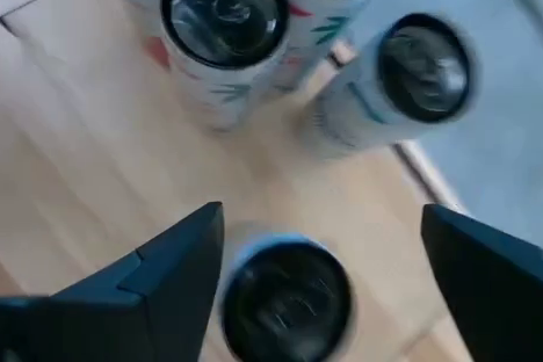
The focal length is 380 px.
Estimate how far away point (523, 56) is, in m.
1.458
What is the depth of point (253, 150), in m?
0.312
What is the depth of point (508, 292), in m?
0.070
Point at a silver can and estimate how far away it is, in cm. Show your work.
Pixel: (224, 8)
Endpoints: (164, 40), (286, 40)
Span in the image = 286 − 164 = 122 px
Real span ≈ 5.2 cm
Depth = focal length × real span ÷ span in the image = 380 × 5.2 ÷ 122 = 16.2 cm
